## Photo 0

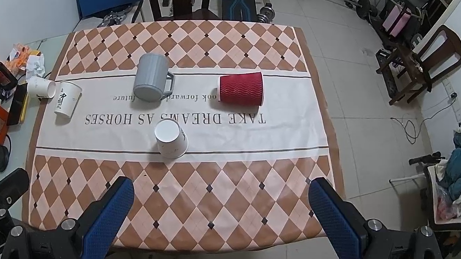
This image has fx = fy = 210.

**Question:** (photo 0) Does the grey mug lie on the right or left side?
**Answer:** left

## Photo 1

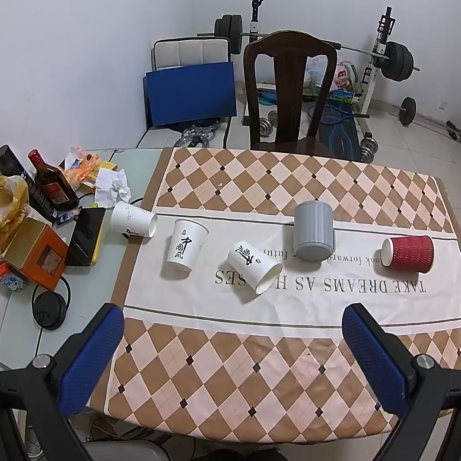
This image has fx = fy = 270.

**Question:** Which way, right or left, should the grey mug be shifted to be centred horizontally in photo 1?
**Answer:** left

